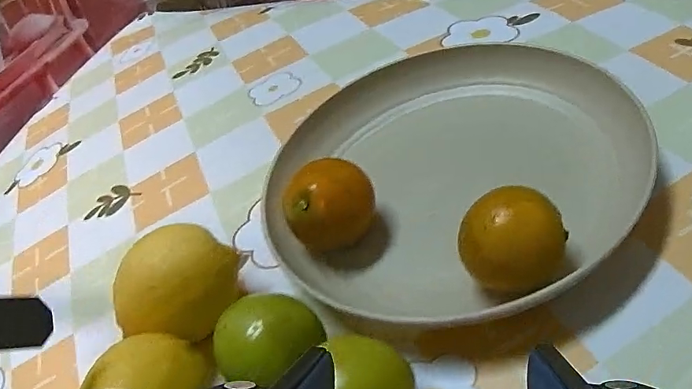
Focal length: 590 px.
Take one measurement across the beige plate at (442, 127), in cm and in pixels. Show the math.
Real size ≈ 19.2 cm
Edges: (265, 210), (656, 161)
Size in the image = sqrt((656 - 265)^2 + (210 - 161)^2) = 394 px
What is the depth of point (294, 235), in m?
0.27
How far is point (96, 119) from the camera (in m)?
0.46
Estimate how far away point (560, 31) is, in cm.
39.5
